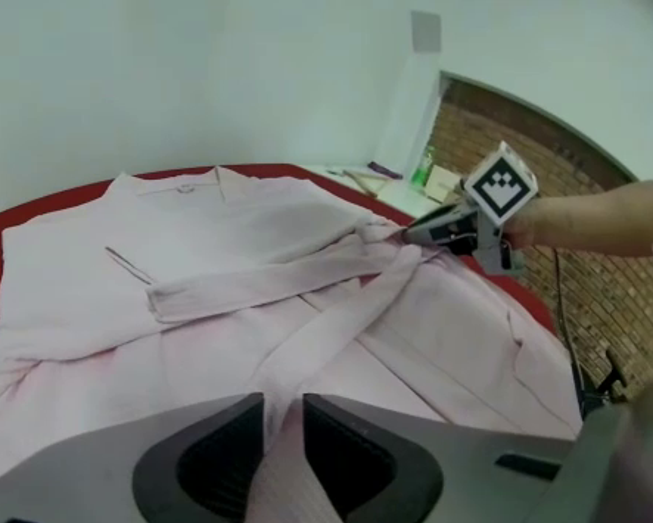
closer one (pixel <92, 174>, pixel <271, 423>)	pixel <271, 423>
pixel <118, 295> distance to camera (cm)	10.9
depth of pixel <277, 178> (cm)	43.0
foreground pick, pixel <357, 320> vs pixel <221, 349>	pixel <221, 349>
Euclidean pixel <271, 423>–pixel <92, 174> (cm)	49.1
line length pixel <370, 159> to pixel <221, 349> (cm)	122.9
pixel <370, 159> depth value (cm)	115.2
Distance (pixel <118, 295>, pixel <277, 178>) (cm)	37.4
